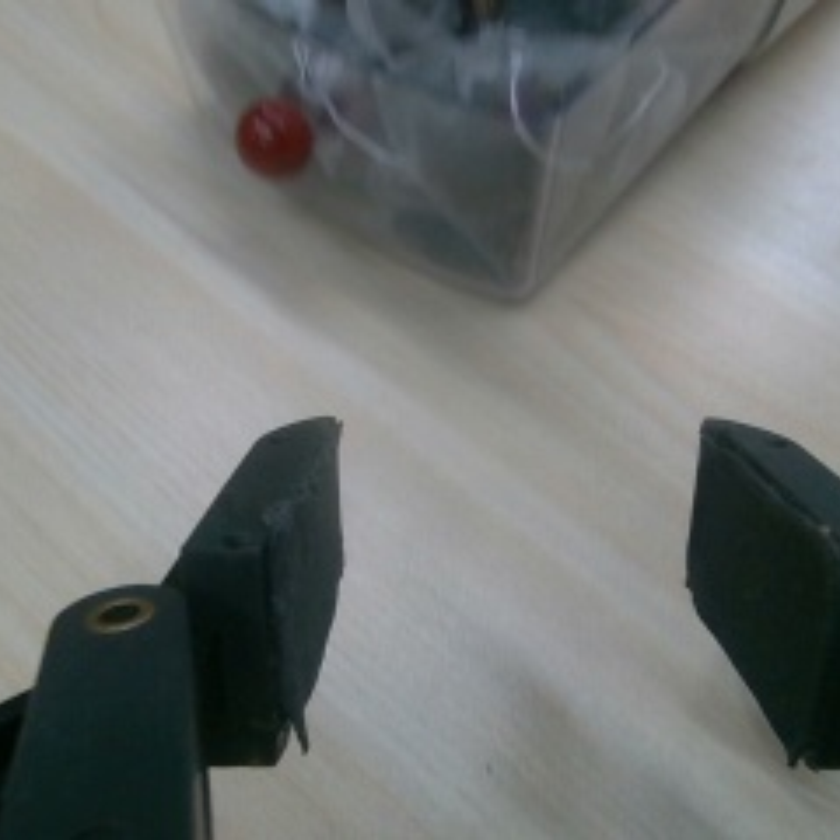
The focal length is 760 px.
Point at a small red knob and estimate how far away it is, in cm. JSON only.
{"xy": [274, 134], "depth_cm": 16.5}
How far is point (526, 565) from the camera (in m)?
0.157
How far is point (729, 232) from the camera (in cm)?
21.5
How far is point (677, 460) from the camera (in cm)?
17.3
